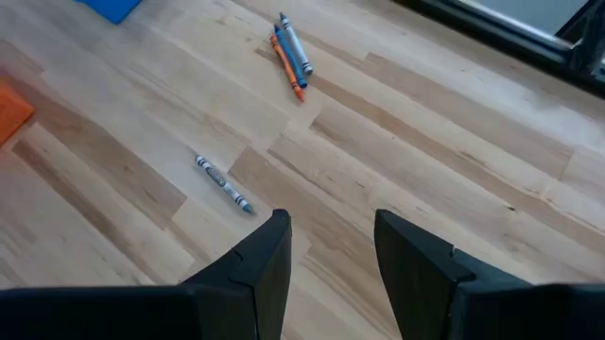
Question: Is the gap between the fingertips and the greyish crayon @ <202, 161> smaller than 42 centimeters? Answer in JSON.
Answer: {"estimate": true}

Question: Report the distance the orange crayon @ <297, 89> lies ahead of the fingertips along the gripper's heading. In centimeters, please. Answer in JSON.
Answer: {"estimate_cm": 25.2}

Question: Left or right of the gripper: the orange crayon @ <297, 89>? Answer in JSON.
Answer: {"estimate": "left"}

